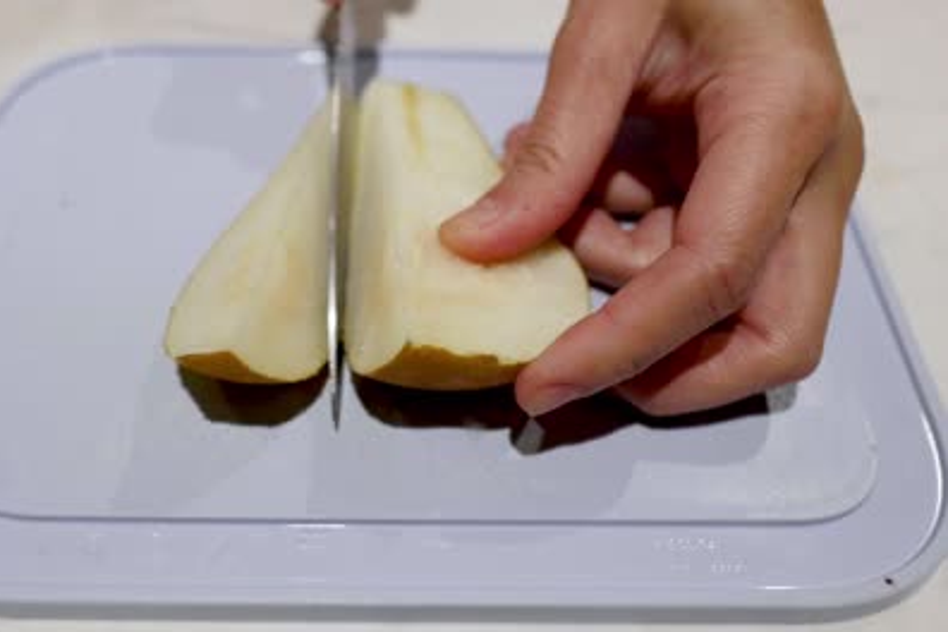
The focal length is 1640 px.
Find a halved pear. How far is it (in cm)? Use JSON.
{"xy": [427, 278], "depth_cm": 40.3}
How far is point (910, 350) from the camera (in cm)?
43.4
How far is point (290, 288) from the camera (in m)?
0.41
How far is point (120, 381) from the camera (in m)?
0.42
